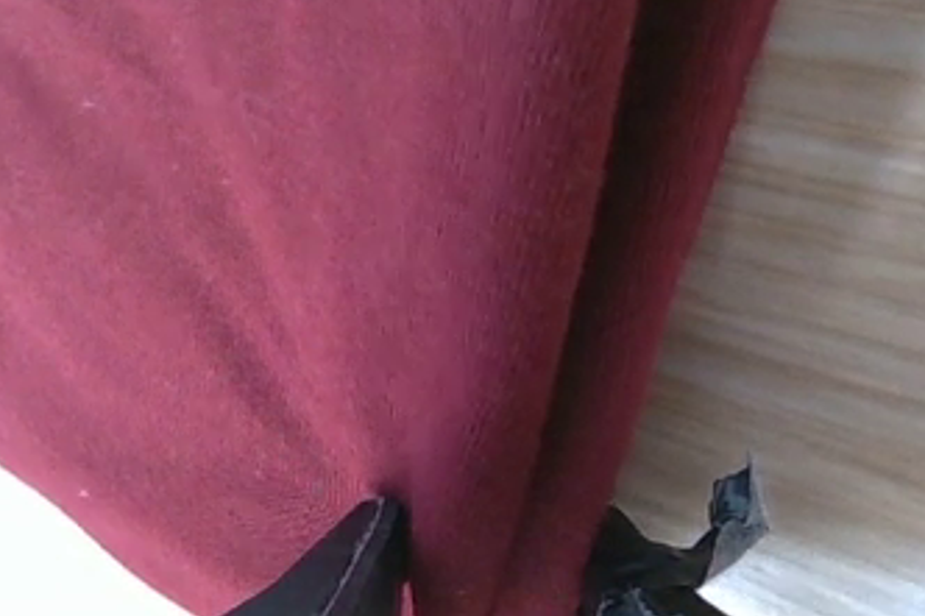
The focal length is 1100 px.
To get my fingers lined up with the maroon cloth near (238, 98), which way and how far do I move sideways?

Left 2.7 cm

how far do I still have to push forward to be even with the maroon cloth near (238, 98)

2.2 cm

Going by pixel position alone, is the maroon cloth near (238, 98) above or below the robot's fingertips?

Above

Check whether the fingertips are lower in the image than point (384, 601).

No

